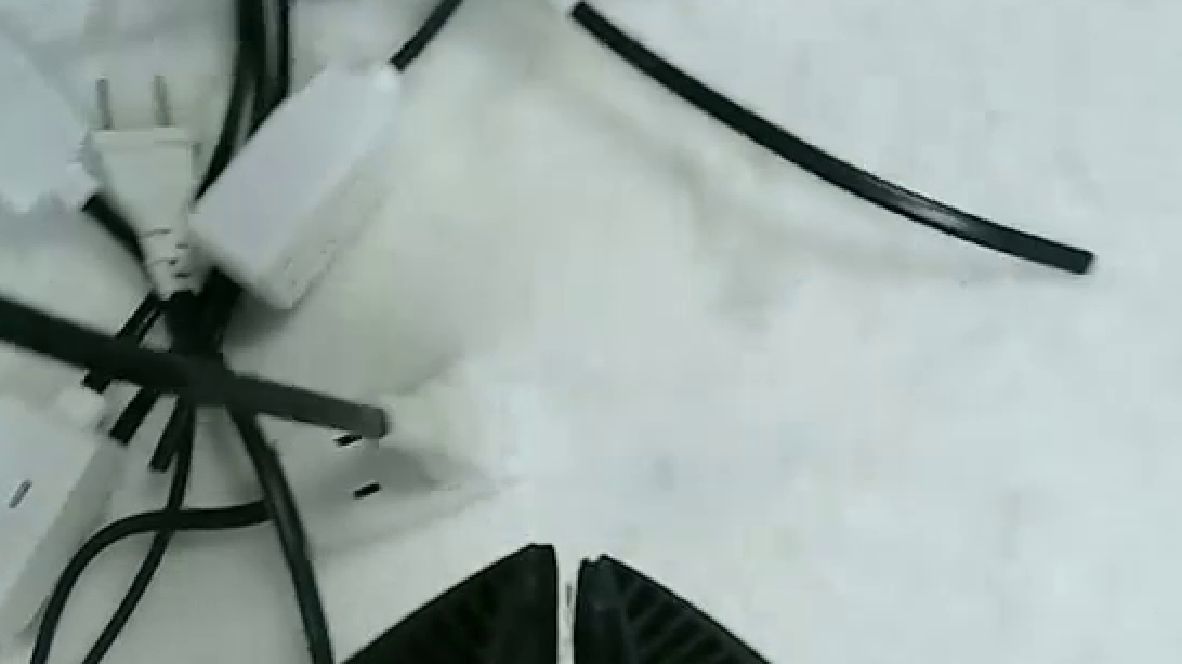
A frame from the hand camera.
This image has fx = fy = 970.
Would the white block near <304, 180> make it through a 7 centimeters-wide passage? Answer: yes
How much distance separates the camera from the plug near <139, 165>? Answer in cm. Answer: It's about 22.6 centimeters away.
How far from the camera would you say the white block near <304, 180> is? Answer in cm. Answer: The white block near <304, 180> sits about 20.2 centimeters away.
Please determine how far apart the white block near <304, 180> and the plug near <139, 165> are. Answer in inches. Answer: roughly 2.0 inches
